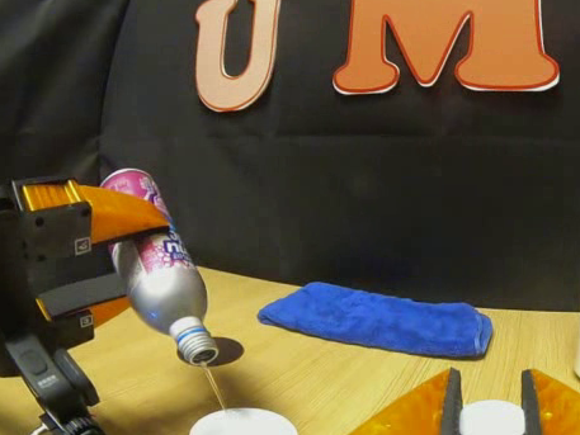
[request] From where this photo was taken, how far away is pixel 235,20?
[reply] 0.880 m
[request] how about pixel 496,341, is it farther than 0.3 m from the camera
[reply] yes
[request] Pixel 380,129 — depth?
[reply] 0.668 m
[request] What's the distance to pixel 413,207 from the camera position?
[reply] 0.657 m
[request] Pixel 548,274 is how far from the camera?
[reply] 0.536 m
